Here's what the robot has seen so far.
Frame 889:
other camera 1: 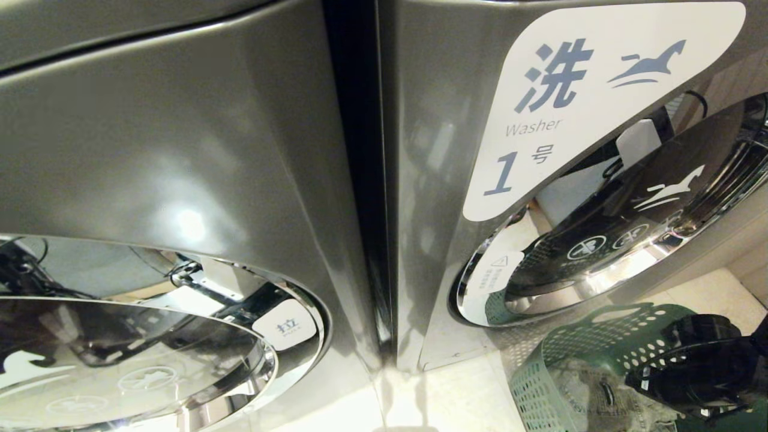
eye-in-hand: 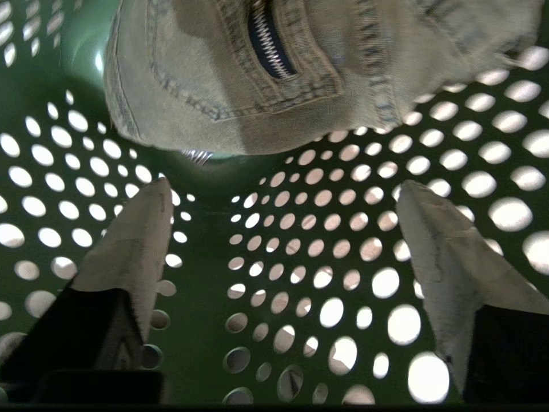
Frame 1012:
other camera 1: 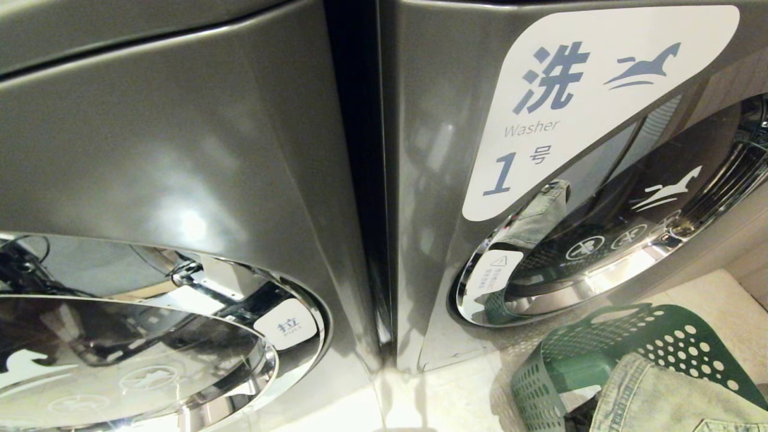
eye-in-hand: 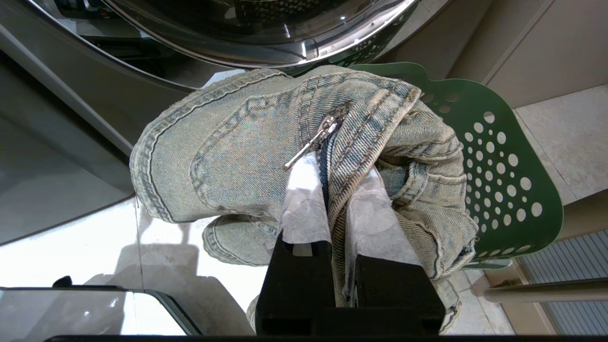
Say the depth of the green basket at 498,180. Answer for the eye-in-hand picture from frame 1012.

About 19.5 inches

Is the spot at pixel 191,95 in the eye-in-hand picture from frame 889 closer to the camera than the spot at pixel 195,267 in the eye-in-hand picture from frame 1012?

Yes

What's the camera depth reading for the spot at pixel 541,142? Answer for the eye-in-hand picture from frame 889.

About 8.0 inches

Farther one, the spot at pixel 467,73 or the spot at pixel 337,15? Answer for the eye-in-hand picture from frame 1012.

The spot at pixel 467,73

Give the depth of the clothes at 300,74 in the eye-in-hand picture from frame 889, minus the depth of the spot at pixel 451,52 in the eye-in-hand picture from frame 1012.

-12.3 inches

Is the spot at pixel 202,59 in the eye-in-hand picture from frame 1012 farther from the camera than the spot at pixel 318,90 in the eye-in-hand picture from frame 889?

Yes

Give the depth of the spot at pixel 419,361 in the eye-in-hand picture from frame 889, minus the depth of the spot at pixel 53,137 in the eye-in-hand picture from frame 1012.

-11.8 inches

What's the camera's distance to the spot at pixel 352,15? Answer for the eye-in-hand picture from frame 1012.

About 16.0 inches

